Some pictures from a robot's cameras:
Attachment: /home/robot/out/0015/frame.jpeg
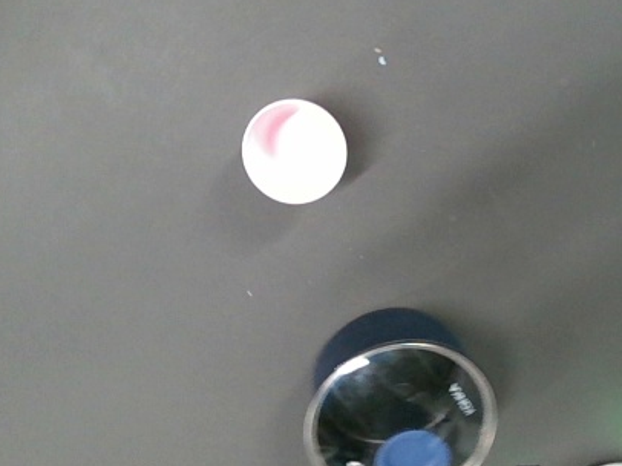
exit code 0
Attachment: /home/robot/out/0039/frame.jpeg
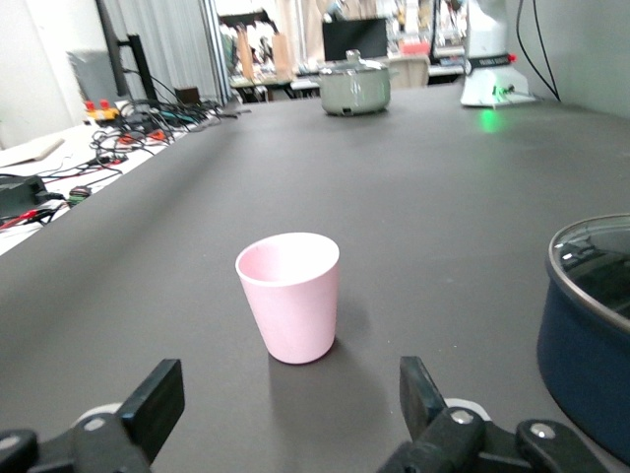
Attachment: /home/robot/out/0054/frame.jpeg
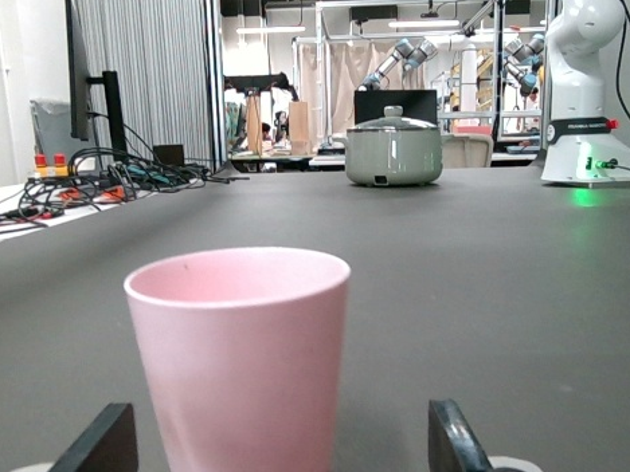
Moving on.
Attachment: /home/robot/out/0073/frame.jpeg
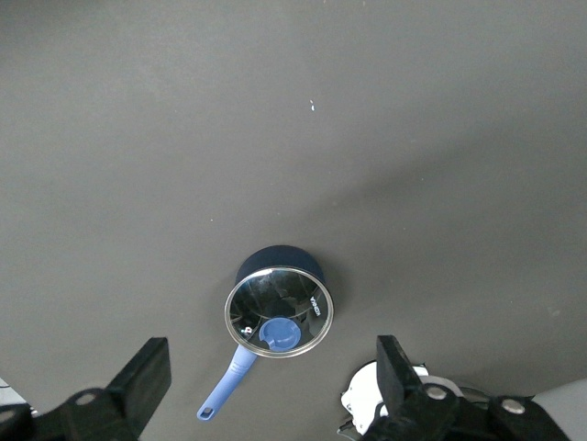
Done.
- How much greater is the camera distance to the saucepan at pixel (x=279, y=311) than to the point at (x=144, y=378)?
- 0.421 metres
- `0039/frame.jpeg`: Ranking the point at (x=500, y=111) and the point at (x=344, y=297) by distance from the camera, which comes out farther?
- the point at (x=500, y=111)
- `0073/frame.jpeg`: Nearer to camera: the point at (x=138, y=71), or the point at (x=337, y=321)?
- the point at (x=138, y=71)
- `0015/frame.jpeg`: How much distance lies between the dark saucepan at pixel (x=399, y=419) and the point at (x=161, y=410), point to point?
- 0.241 metres
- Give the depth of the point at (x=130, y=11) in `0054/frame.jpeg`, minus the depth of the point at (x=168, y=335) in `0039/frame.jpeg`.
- 2.627 metres
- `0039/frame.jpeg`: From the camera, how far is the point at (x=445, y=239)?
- 0.451 metres
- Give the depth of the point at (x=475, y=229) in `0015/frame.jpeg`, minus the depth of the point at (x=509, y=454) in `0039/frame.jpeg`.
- 0.453 metres
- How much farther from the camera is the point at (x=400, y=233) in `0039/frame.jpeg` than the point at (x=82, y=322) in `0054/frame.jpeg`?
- 0.098 metres
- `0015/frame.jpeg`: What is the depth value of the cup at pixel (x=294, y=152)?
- 0.486 metres
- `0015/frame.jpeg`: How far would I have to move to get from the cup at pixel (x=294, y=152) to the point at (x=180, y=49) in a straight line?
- 0.126 metres
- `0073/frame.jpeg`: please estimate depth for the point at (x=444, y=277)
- 0.648 metres
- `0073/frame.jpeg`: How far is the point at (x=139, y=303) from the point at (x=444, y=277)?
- 0.556 metres
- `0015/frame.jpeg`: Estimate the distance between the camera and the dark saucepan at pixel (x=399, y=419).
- 0.512 metres
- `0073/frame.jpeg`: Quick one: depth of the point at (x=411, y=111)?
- 0.534 metres
